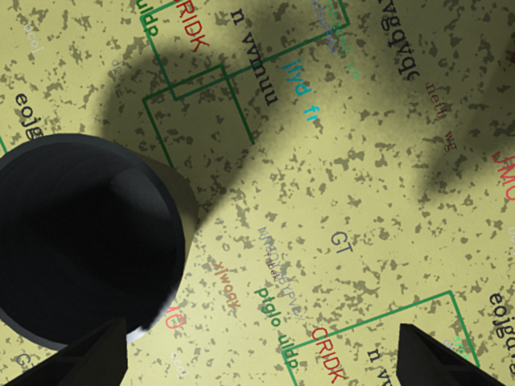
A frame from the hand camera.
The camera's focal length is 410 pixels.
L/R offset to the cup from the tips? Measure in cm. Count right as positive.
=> -8.4
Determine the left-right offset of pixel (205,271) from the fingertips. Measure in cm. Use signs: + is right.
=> -3.0
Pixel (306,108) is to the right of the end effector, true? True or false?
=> true
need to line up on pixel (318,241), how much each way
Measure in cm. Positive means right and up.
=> [+2.8, +0.8]
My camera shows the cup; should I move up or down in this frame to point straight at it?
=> up
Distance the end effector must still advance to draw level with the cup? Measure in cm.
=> 7.4
